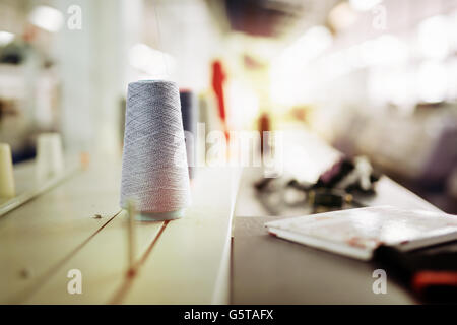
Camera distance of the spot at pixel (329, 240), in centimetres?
61.0 centimetres.
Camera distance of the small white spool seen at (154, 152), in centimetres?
64.6 centimetres.
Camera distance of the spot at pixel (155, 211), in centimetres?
66.0 centimetres.
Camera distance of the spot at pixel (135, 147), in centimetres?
64.8 centimetres.
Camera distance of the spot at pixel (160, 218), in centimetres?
67.1 centimetres.
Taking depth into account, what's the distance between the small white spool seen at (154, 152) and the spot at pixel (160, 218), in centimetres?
8.6 centimetres.
